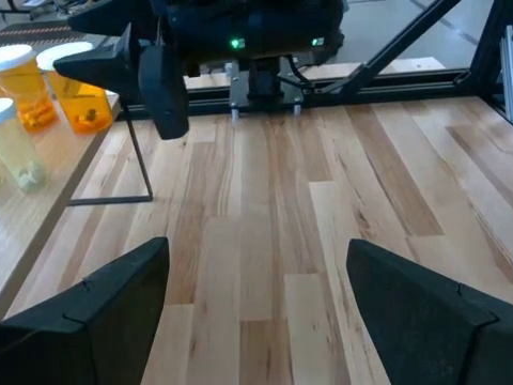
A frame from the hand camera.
To bring the tool in line with the white cap near (4, 58), nudge it left.
Only counting the approach direction, the white cap near (4, 58) is forward of the fingertip plane by 205 mm.
In the wrist camera image, the vertical offset of the white cap near (4, 58) from the gripper's pointing line is 65 mm up.
